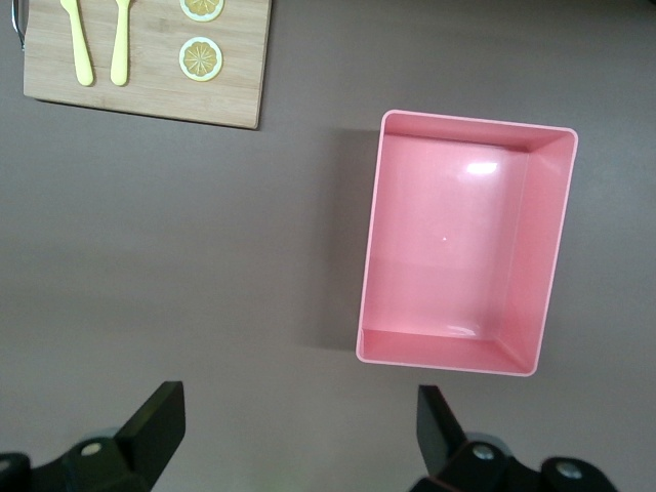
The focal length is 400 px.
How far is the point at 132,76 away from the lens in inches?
22.15

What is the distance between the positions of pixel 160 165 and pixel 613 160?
672 mm

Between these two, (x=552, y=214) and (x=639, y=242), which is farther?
(x=639, y=242)

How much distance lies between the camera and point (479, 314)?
0.615m

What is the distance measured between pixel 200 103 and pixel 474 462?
0.580m

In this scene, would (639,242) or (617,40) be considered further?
(639,242)

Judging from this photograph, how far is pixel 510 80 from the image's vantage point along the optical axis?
0.568 meters

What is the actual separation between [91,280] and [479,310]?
1.980ft

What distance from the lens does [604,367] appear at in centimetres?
62.6

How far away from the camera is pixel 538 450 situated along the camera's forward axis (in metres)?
0.646

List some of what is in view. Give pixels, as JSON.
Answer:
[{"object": "bin", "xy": [374, 247]}]

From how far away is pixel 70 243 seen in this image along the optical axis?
60.4 centimetres

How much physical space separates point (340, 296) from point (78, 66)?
50.4 centimetres

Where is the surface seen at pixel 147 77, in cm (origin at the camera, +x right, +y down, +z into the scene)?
(-26.2, -24.4, 56.3)

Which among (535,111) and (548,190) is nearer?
(548,190)

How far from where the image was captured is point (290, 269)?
1.994ft

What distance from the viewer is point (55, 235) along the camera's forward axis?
603 mm

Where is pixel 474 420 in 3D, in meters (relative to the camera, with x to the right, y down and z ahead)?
(0.233, 0.281, 0.640)
